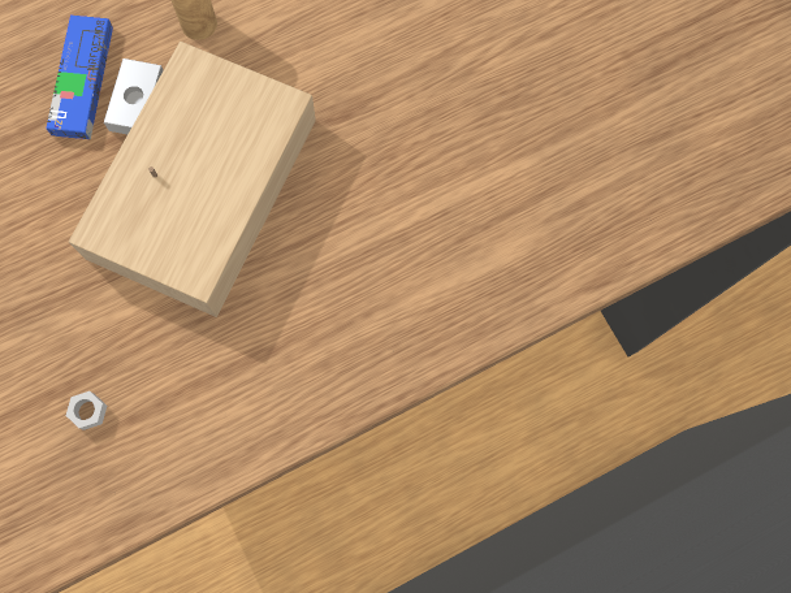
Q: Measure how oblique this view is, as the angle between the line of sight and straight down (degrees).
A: 14 degrees
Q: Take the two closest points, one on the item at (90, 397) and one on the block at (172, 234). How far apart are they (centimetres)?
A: 9.6 centimeters
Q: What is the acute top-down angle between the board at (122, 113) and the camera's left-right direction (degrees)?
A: 79 degrees
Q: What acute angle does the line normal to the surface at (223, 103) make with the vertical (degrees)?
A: 0 degrees
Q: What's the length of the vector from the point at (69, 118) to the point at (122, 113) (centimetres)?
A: 4.5 centimeters
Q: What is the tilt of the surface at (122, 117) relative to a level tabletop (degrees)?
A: 1 degree
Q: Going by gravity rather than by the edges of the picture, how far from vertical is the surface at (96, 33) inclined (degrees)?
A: 89 degrees
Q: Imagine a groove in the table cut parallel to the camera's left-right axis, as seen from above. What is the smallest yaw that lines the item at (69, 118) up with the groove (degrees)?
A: 84 degrees
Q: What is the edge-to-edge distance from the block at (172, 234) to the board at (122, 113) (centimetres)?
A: 0.4 centimeters
